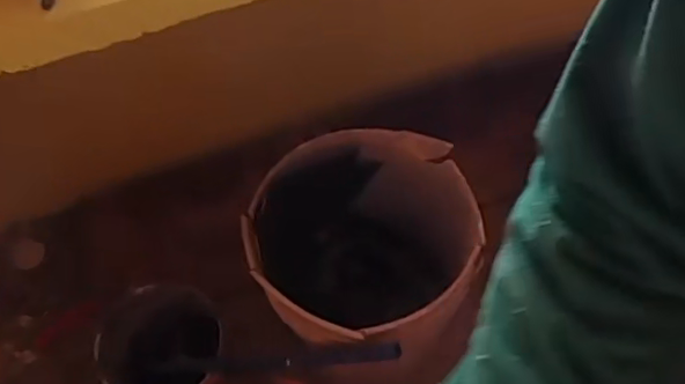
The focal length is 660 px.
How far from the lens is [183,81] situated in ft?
4.251

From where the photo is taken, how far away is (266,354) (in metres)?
1.025

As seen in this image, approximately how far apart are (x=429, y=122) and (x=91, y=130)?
671 millimetres

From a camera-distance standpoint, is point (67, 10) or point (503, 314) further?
point (67, 10)

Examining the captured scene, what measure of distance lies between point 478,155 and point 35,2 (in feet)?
2.728

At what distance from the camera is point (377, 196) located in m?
1.027

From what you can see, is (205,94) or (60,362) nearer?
(60,362)

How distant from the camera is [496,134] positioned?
1.251m

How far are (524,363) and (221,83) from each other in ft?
3.735

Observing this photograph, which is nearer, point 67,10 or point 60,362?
point 67,10

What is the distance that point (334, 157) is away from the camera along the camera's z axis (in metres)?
0.977

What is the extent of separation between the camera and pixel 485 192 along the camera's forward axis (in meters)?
1.285

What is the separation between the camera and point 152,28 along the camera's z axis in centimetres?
72.2

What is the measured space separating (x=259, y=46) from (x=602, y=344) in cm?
110.6

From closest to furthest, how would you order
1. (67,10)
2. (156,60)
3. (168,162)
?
(67,10) → (156,60) → (168,162)

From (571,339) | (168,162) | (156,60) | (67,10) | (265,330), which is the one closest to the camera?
(571,339)

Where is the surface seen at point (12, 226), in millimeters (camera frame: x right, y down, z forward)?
(-645, 67, 1295)

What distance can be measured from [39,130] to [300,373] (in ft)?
2.432

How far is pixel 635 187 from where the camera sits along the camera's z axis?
10.03 inches

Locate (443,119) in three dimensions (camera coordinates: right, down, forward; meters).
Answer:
(0.205, -0.146, 1.341)

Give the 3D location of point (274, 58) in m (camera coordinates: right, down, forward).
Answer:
(-0.133, -0.263, 1.306)

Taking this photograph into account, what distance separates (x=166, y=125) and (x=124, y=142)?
90 mm

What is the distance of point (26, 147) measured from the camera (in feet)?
4.171
